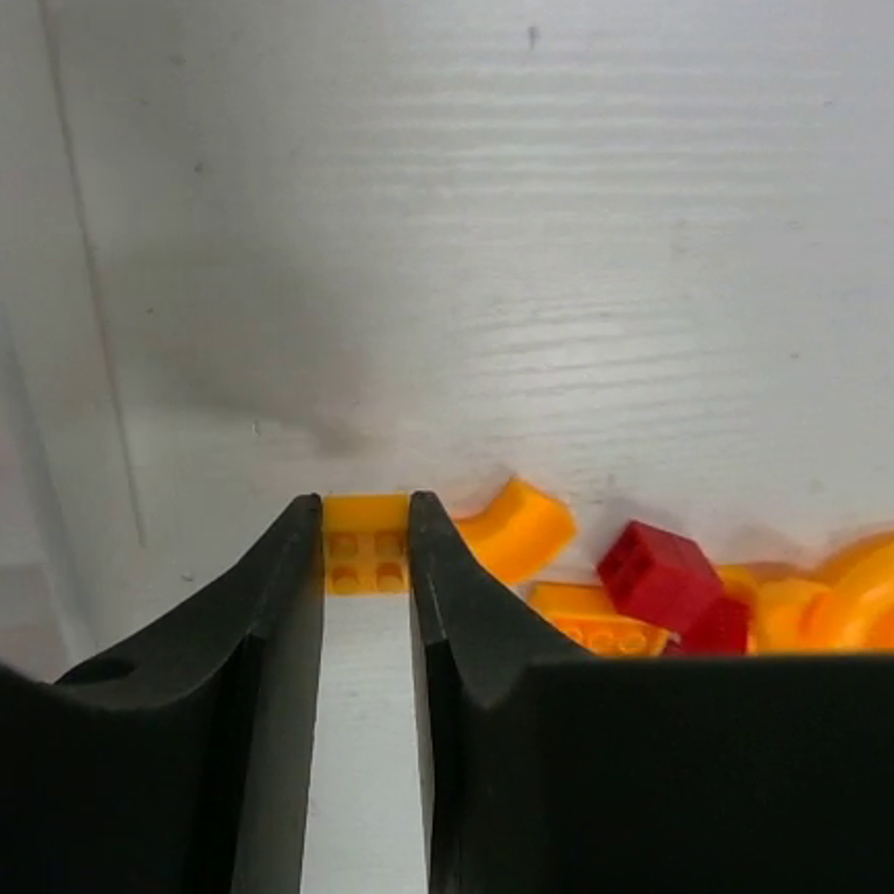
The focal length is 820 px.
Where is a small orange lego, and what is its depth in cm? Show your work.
Position in the image: (367, 541)
Edges: (366, 495), (366, 594)
Apparent size = 594 - 495 = 99 px
Actual size: about 1.8 cm
Depth = focal length * actual size / apparent size = 820 * 1.8 / 99 = 14.9 cm
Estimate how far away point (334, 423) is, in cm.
16.7
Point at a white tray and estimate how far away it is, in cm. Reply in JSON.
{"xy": [46, 423], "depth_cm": 14.8}
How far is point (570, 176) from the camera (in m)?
0.147
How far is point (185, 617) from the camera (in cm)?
9.0
